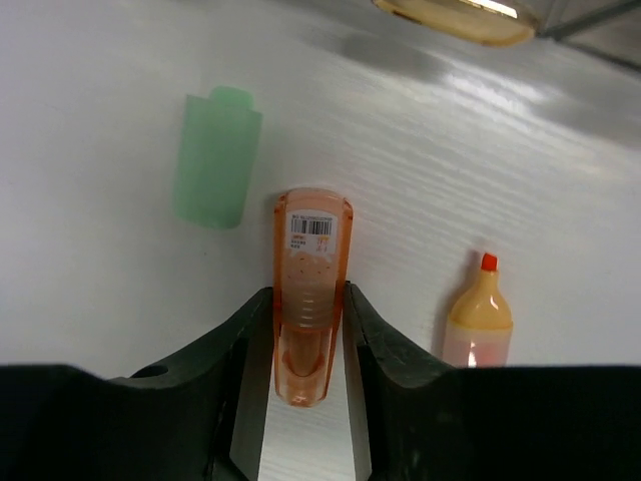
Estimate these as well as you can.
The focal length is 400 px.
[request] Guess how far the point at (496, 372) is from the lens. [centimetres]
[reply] 3
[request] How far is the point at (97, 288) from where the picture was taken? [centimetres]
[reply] 15
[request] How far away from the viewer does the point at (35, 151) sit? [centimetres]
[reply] 14
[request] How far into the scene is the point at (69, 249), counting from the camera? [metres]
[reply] 0.15
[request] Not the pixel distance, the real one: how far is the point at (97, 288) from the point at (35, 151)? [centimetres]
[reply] 5
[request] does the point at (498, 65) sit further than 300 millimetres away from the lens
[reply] no
